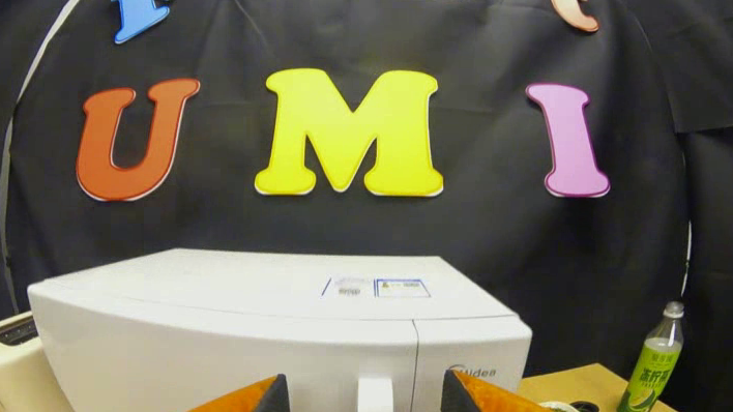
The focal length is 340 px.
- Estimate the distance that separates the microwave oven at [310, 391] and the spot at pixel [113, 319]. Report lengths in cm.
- 13.9 centimeters
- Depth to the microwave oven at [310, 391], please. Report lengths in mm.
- 161 millimeters
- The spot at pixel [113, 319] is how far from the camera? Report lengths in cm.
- 15.6 centimeters
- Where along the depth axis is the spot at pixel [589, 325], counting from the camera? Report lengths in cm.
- 55.5 centimeters
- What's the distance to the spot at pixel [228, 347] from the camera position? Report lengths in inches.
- 6.2 inches
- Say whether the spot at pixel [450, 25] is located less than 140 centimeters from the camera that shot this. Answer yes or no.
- yes
